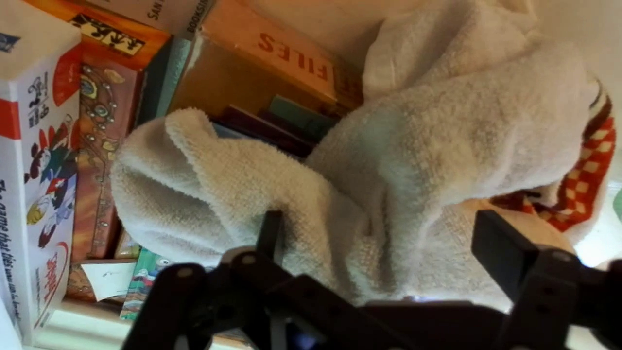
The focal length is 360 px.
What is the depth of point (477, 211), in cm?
15.6
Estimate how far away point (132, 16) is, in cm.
20.5
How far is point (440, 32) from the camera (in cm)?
16.3
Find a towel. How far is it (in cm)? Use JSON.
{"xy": [460, 135], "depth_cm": 13.4}
